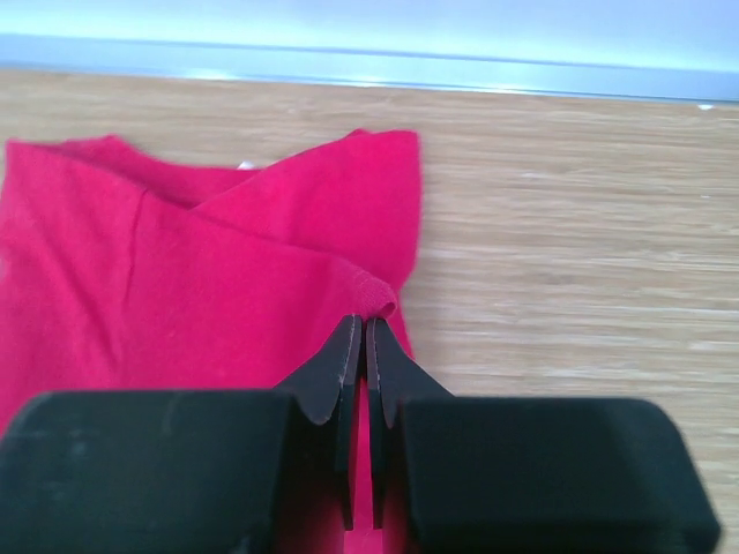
Prompt: Can you tell how far the surface at x=629, y=283 is from the camera? (Unit: cm) Roughly is fine.
Response: 25 cm.

Prompt: How far away from the viewer does the surface at x=60, y=344 sit? (Unit: cm) Roughly is fine.
Response: 23 cm.

Prompt: The surface at x=333, y=77 vs the surface at x=75, y=238, which is nearer the lens?
Response: The surface at x=75, y=238.

Prompt: What's the camera's distance to the surface at x=277, y=42? (Unit: cm) Roughly is fine.
Response: 29 cm.

Prompt: What's the distance to the surface at x=573, y=193 from the camera position? (Unit: cm) Roughly is fine.
Response: 26 cm.

Prompt: What is the distance between the camera and the surface at x=390, y=134? (Unit: cm) Roughly is fine.
Response: 26 cm.

Prompt: What's the length of the vector from the surface at x=333, y=77 to the surface at x=629, y=283? (Unit: cm) Roughly is fine.
Response: 21 cm.

